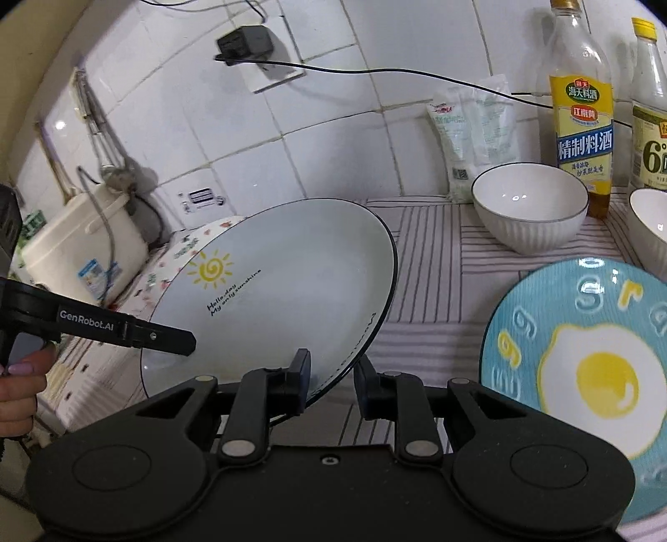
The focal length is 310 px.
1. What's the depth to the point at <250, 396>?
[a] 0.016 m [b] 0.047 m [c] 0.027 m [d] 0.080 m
[d] 0.080 m
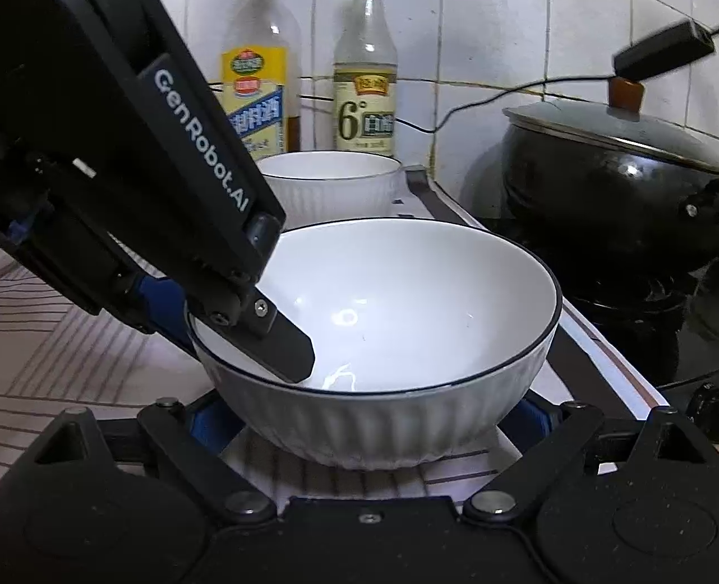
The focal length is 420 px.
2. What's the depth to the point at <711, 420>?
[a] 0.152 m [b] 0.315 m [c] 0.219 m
[c] 0.219 m
